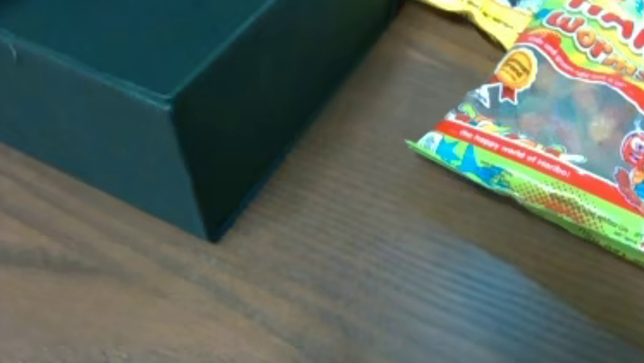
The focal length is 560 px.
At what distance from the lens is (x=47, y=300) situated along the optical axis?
8.79 inches

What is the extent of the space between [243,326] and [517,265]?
0.12 meters

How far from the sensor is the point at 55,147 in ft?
0.79

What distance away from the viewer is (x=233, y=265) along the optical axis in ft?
0.76

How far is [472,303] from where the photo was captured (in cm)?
22.0

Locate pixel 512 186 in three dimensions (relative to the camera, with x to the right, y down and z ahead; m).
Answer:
(0.082, 0.002, 0.231)

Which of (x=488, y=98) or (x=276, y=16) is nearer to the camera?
(x=276, y=16)

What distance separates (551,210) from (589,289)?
3.7cm

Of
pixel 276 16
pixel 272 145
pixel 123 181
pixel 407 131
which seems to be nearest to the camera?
pixel 276 16

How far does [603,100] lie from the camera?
0.827 ft

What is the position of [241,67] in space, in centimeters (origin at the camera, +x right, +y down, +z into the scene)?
(-2.7, -4.0, 20.4)

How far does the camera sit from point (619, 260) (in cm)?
23.1

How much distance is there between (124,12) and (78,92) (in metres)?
0.15

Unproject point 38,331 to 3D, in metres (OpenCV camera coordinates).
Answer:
(-0.102, 0.055, 0.216)

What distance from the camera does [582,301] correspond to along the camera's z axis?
8.65 inches

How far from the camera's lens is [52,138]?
9.21 inches

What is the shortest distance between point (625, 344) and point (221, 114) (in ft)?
0.59

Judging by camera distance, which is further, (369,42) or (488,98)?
(369,42)

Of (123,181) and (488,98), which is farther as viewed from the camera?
(488,98)

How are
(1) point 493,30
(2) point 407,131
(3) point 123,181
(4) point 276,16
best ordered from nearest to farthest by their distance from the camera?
(4) point 276,16, (3) point 123,181, (2) point 407,131, (1) point 493,30

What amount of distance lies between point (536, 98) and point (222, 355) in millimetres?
176

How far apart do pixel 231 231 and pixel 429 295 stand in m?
0.09

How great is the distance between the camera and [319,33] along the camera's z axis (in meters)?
0.25
